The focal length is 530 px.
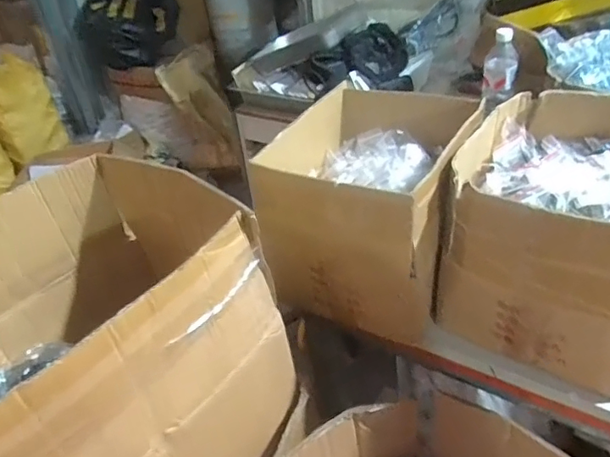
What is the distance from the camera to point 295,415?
751mm

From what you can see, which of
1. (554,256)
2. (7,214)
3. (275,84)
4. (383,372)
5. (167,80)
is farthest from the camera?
(167,80)

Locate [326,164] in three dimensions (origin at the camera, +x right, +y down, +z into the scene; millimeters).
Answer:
(38, -111, 919)

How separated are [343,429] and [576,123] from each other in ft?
1.975

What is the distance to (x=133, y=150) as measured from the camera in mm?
2581

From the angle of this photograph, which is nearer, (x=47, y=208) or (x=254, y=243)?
(x=254, y=243)

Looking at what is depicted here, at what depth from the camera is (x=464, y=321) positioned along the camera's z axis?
715 mm

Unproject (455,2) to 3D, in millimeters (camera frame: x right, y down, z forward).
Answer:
(414, -624, 1452)

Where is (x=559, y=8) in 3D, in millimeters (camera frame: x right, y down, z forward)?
(538, -465, 1115)

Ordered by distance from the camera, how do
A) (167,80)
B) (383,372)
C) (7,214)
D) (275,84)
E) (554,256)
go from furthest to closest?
(167,80), (275,84), (383,372), (7,214), (554,256)

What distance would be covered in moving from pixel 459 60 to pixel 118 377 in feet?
4.245

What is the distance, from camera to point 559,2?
111.5 cm

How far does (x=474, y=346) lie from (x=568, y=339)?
0.130 metres

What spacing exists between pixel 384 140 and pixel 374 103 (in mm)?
89

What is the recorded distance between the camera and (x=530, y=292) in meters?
0.616

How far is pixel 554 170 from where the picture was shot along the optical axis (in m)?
0.735

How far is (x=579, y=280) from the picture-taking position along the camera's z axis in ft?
1.862

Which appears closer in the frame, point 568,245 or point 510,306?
point 568,245

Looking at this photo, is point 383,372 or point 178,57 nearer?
point 383,372

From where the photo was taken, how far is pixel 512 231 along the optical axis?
1.936ft

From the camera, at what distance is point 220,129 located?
2750 mm

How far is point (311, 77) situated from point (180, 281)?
1.104 m

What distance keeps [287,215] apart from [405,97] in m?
0.332
